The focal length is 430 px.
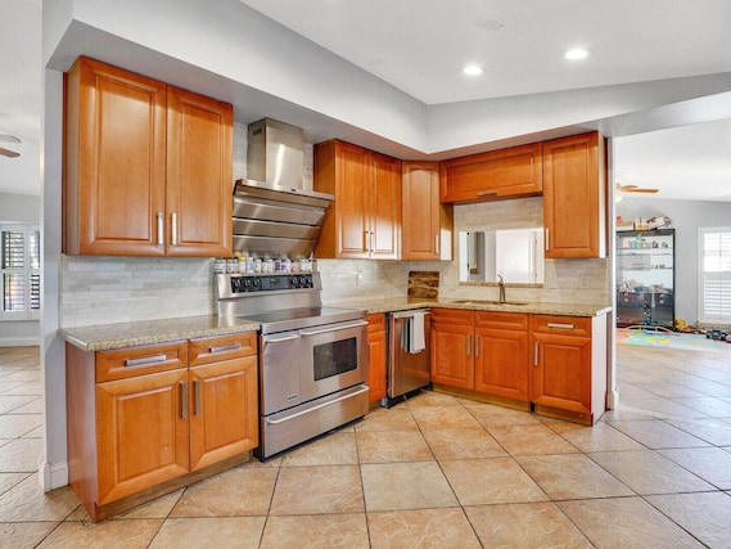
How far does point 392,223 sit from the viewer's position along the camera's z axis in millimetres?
4267

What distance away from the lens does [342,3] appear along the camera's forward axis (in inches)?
97.2

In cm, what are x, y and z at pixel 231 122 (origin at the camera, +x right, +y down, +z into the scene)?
(-91, -104, 291)

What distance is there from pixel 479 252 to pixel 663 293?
5922 mm

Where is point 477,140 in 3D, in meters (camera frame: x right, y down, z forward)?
(1.01, -1.21, 3.87)

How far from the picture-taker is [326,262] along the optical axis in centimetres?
402

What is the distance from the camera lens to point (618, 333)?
771cm

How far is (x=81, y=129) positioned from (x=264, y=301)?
1637 millimetres

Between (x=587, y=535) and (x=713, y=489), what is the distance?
995 mm

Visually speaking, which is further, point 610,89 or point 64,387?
point 610,89

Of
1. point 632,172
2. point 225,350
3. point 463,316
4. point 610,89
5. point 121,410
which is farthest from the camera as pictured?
point 632,172

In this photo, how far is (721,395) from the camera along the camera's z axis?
4079 mm

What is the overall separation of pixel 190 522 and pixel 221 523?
0.51ft

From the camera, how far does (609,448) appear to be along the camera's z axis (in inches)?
116

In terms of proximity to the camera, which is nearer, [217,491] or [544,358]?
[217,491]

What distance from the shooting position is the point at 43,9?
2409mm

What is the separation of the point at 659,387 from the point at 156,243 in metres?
4.79

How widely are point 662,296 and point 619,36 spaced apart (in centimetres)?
724

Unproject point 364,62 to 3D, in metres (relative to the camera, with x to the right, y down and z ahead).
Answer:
(-0.01, -1.62, 3.25)

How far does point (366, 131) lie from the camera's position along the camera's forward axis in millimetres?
3527

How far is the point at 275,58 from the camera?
9.04 feet

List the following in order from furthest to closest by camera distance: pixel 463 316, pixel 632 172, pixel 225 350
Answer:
pixel 632 172, pixel 463 316, pixel 225 350

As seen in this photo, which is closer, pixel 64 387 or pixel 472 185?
pixel 64 387
